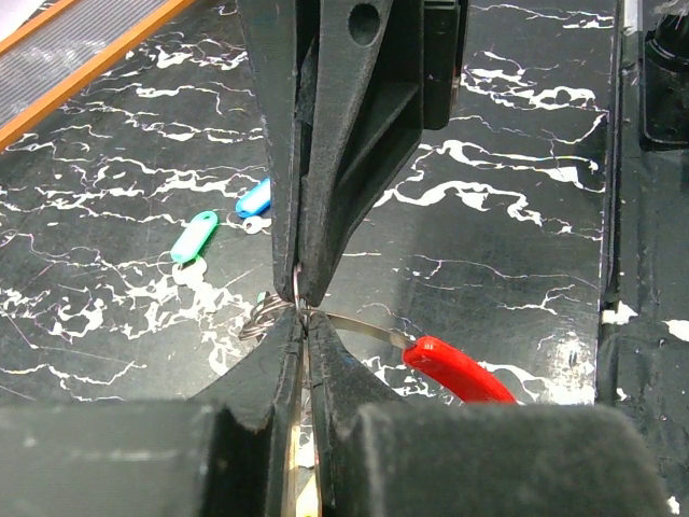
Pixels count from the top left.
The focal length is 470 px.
Distance of point (267, 225) from the lens? Round it. Estimated at 13 in.
Determine whether point (609, 110) or point (571, 345) is closer to the camera. The closer one is point (571, 345).
What's the camera-distance offset of point (508, 159) beyond point (617, 261)? Round it. Something like 2 in.
From the camera's point of view, is point (644, 105) more than 5 in away? Yes.
Depth to point (437, 161), please. Round it. Maybe 14 in.
Measure how far point (437, 161) and point (508, 159) are from each other. Round it. The distance is about 2 in.
